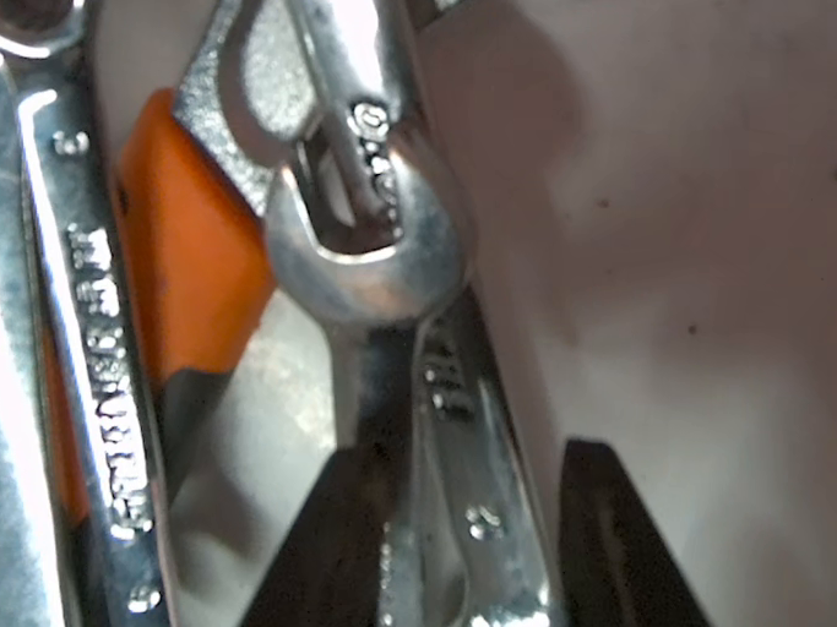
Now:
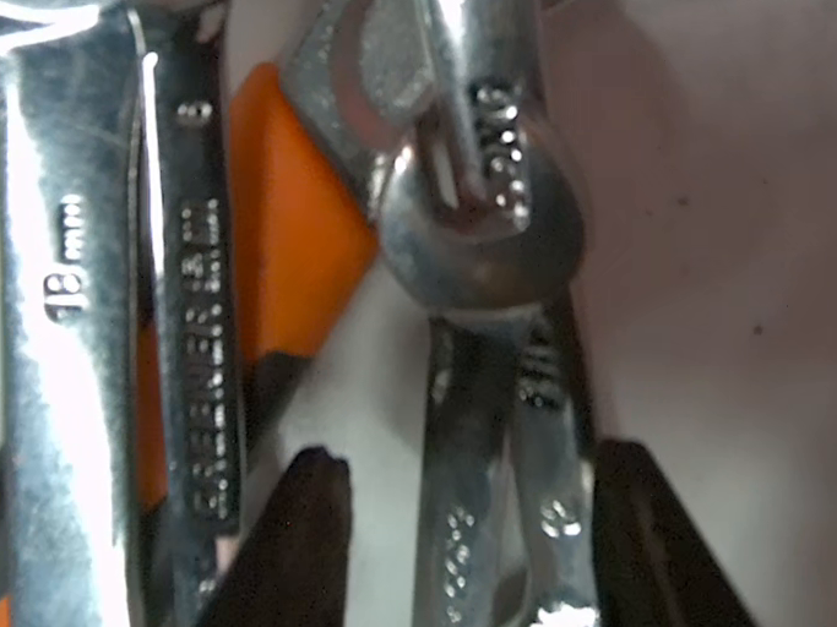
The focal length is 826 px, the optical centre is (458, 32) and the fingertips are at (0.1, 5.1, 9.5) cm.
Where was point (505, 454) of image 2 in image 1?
[428, 462]
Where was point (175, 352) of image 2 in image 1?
[82, 373]
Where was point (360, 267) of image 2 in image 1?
[266, 283]
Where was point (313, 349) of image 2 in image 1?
[226, 364]
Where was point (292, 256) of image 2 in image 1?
[193, 276]
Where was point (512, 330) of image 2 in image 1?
[412, 342]
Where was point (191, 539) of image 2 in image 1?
[119, 549]
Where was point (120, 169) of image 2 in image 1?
[11, 203]
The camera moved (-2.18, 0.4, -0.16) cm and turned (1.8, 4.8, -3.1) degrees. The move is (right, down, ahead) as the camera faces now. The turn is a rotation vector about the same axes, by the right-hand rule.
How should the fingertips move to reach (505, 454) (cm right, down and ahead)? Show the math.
Match in image 1: (428, 462)
Lens distortion: small
Corrected for the turn = (428, 462) rotated by (-1.8, -4.8, 3.1) degrees = (333, 495)
Disparity in x = 333 - 505 = -172 px
Pixels from centre = 333 - 458 = -125 px
Depth = (focal length × move right - pixels from centre × move ahead) / disparity = (826 × (-2.18) - (-125) × (-0.16)) / (-172) = (-1800.68 - 20) / (-172) = -1820.68 / (-172) = 10.6 cm
Right of the camera ≈ 0.6 cm
Down from the camera ≈ 5.1 cm
From the fingertips = (right, down, depth) - fingertips = (0.6, 5.1, 10.6) - (0.1, 5.1, 9.5) = (0.5, 0.0, 1.1) cm
Between the fingers? maybe
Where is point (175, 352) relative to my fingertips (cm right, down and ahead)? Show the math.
Match in image 1: (82, 373)
Lens distortion: small
Corrected for the turn = (82, 373) rotated by (-1.8, -4.8, 3.1) degrees = (-31, 396)
Disparity in x = -31 - 175 = -206 px
Pixels from centre = -31 - 458 = -489 px
Depth = (focal length × move right - pixels from centre × move ahead) / disparity = (826 × (-2.18) - (-489) × (-0.16)) / (-206) = (-1800.68 - 78.24) / (-206) = -1878.92 / (-206) = 9.1 cm
Right of the camera ≈ -3.1 cm
Down from the camera ≈ 3.3 cm
From the fingertips = (right, down, depth) - fingertips = (-3.1, 3.3, 9.1) - (0.1, 5.1, 9.5) = (-3.2, -1.8, -0.4) cm
Between the fingers? maybe
